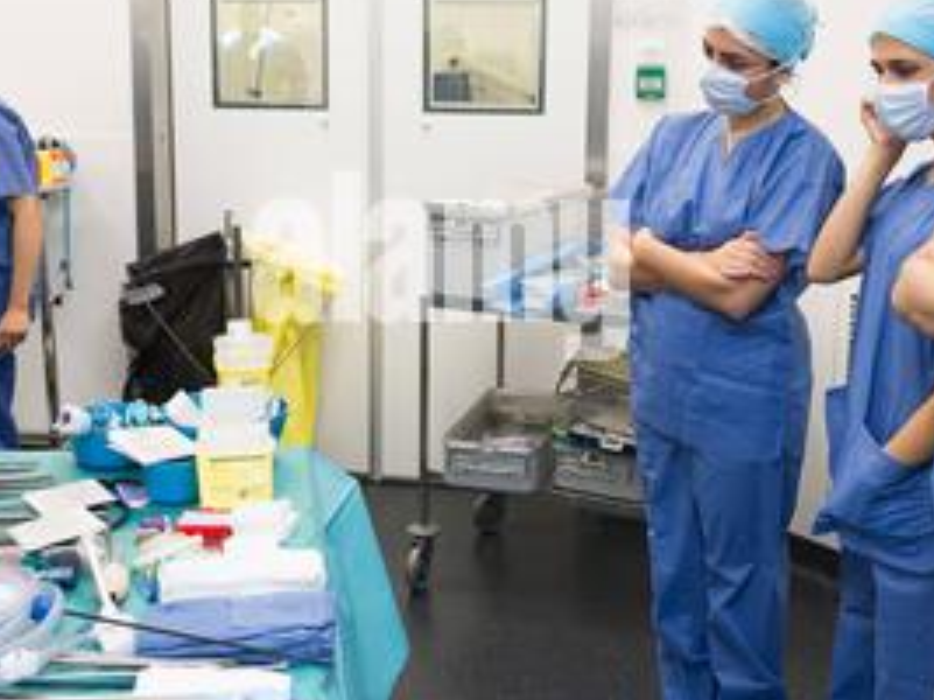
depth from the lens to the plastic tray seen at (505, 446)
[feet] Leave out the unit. 13.8
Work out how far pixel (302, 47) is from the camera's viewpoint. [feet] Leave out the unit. 15.6
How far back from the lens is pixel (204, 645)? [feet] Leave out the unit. 6.7
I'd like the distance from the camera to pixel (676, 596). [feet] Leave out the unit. 10.4
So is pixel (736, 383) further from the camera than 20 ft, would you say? No.
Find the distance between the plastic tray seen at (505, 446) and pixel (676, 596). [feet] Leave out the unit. 3.6
